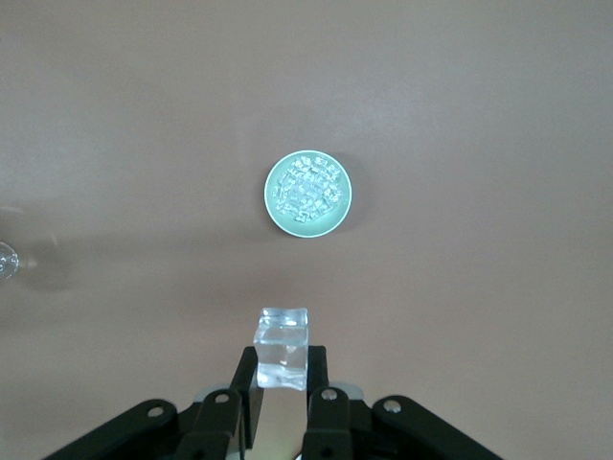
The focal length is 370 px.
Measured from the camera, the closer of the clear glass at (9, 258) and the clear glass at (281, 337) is the clear glass at (281, 337).
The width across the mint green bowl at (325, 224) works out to 5.3 inches.
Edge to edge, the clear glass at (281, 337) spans 0.9 inches.
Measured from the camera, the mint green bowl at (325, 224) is 23.5 inches away.
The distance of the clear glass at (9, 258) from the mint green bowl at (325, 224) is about 21.8 inches.
